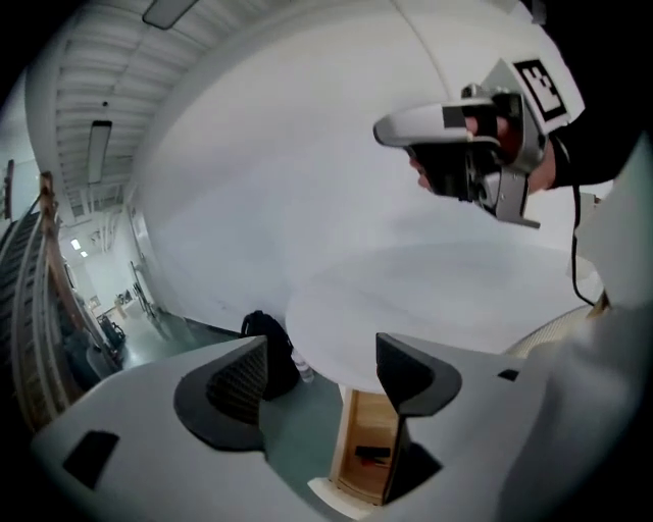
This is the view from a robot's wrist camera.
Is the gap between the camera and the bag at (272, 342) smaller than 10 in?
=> Nope.
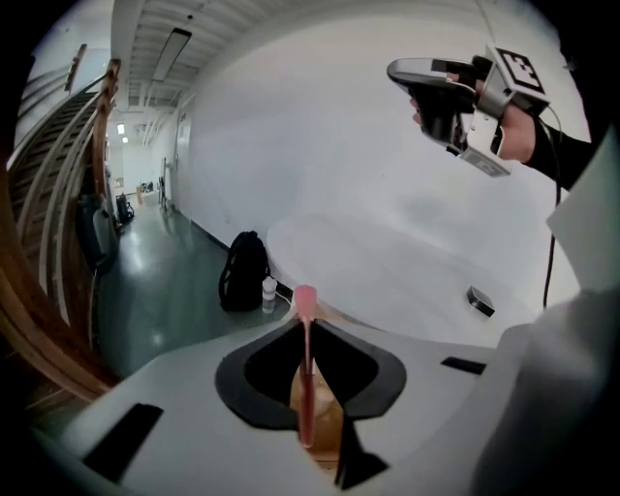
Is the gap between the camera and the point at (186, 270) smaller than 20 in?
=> Nope.
